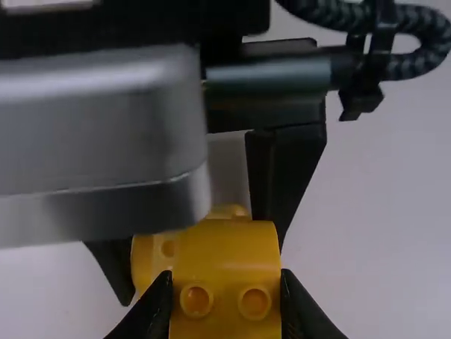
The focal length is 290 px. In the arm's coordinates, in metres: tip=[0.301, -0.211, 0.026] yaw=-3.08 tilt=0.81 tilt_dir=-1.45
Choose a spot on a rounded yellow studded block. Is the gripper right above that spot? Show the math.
Rounded yellow studded block: pixel (227, 247)
Where the gripper would land: (220, 288)
Offset right in the image ~ 0.004 m
Offset up in the image ~ 0.012 m
Image right, in the arm's axes = (cos(yaw), sin(yaw)) = (cos(-3.08), sin(-3.08)) = (-0.998, -0.062)
Image up, in the arm's axes = (-sin(yaw), cos(yaw)) = (0.062, -0.998)
Move = offset right * image right + offset up * image up = 0.004 * (-0.998, -0.062) + 0.012 * (0.062, -0.998) = (-0.003, -0.012) m
New position = tip + move = (0.301, -0.211) + (-0.003, -0.012) = (0.298, -0.223) m
Length of the move = sqrt((-0.003)**2 + (-0.012)**2) = 0.012 m
Lined up (within 0.02 m)? 0.012 < 0.02, so yes
